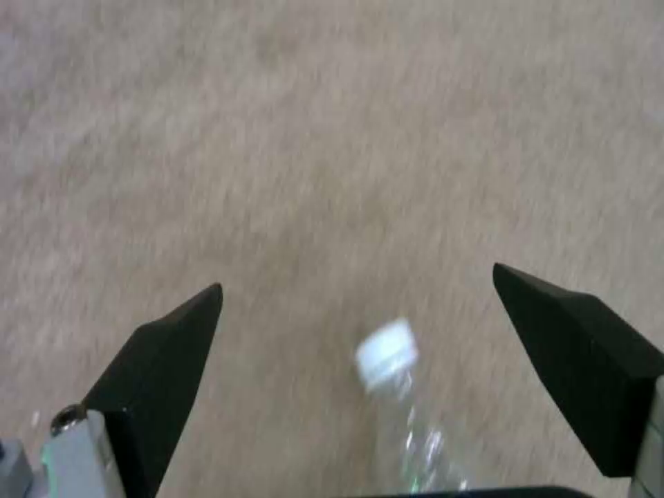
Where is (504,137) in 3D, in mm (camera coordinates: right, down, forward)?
(141, -66, 277)

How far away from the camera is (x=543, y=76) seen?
307 millimetres

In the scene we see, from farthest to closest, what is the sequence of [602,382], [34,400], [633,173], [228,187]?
1. [633,173]
2. [228,187]
3. [34,400]
4. [602,382]

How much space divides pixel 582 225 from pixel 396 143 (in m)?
0.15

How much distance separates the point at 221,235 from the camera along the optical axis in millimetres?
217

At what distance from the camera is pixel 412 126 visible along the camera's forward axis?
26.6 cm

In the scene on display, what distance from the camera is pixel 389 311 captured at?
21.7 cm

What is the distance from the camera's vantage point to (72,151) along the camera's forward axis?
22.0cm

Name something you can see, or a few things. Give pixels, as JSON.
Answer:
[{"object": "clear bottle", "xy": [408, 422]}]

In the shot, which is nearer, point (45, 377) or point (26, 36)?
point (45, 377)

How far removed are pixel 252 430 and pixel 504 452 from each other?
146 mm

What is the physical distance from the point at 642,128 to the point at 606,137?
0.140 feet

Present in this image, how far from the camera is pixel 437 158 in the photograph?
0.853 ft

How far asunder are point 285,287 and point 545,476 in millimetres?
176

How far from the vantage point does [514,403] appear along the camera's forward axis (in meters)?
0.21

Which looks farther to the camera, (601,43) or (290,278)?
(601,43)

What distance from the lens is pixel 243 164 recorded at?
23.5 cm

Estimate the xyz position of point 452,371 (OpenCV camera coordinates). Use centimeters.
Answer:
(7.4, 5.8, 21.0)
